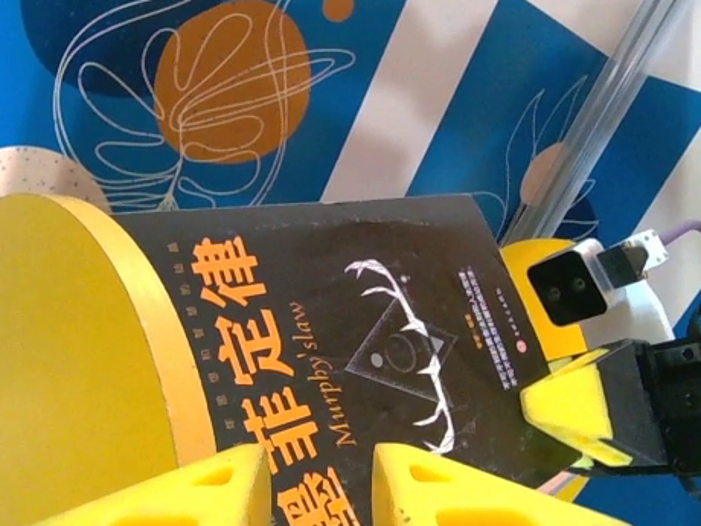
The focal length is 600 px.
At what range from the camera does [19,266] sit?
0.198 metres

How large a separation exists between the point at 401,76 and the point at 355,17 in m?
0.095

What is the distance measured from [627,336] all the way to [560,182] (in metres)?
0.602

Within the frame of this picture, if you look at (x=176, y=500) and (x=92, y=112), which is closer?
(x=176, y=500)

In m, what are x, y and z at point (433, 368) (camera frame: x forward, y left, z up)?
(0.265, -0.036, -0.046)

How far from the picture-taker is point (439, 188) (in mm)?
790

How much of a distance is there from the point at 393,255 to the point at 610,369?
119 mm

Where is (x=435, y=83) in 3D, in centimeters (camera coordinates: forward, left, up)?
(69.3, -9.7, 20.7)

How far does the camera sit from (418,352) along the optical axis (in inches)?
10.34

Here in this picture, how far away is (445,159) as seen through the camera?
2.525 ft

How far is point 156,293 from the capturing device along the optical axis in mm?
162

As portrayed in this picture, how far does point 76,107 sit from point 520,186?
2.050 feet

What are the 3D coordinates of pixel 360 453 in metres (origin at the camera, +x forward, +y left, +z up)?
(0.221, -0.003, -0.070)

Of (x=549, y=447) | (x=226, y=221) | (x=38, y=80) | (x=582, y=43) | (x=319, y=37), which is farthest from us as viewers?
(x=582, y=43)

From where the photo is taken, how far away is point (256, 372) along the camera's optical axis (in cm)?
20.8

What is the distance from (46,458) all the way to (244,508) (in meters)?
0.144

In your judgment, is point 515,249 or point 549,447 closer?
point 549,447

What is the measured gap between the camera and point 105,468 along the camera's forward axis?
162 mm

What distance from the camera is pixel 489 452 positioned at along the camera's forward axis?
26.5cm

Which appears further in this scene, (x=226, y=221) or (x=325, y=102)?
(x=325, y=102)

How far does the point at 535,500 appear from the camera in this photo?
0.073m

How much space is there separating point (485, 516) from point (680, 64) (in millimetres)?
905

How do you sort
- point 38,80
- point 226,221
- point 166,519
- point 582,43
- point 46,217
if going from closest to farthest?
point 166,519 → point 46,217 → point 226,221 → point 38,80 → point 582,43
